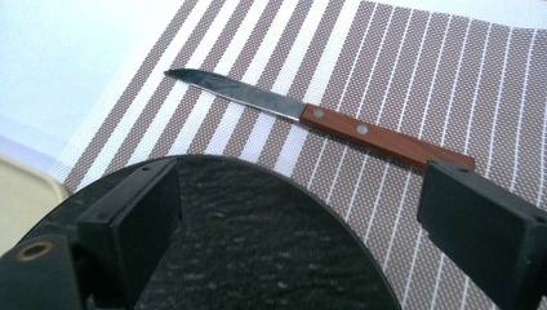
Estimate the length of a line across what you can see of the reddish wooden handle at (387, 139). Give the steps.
True span ≈ 1.4 cm
Opposite edges: (383, 154), (391, 131)
Span in the image = √((391 − 383)² + (154 − 131)²) = 24 px
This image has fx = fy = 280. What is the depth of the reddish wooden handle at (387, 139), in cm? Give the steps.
Distance from the camera = focal length × true span / span in the image = 280 × 1.4 / 24 = 16.3 cm
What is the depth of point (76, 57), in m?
0.222
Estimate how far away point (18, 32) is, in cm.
23.7
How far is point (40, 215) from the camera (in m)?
0.170
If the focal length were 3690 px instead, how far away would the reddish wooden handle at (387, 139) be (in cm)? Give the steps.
Distance from the camera = focal length × true span / span in the image = 3690 × 1.4 / 24 = 215.2 cm
